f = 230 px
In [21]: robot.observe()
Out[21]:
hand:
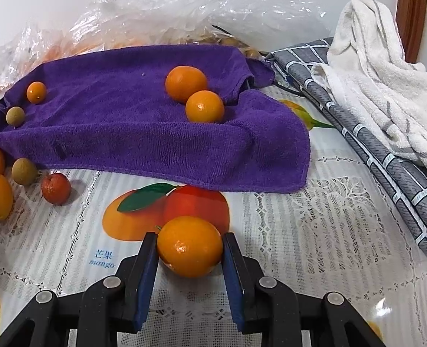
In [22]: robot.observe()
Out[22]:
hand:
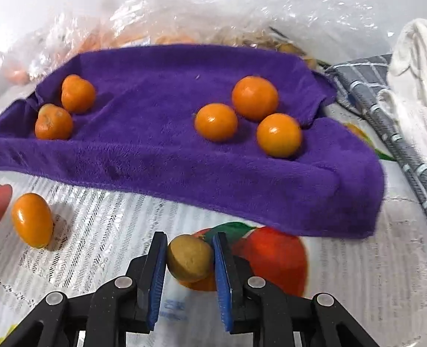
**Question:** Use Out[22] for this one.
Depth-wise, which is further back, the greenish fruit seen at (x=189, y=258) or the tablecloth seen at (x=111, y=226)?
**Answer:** The tablecloth.

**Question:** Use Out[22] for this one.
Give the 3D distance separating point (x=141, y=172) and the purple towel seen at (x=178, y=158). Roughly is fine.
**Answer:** 1 inch.

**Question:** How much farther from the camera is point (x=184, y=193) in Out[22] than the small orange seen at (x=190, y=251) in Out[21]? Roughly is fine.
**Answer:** 2 inches.

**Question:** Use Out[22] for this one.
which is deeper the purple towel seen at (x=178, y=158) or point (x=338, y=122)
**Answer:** Point (x=338, y=122).

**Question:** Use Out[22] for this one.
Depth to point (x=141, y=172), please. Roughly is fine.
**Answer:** 6 inches.

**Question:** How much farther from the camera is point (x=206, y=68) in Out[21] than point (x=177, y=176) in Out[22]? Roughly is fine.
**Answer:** 6 inches.

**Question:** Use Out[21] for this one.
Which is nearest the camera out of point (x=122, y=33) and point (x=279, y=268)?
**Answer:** Point (x=279, y=268).

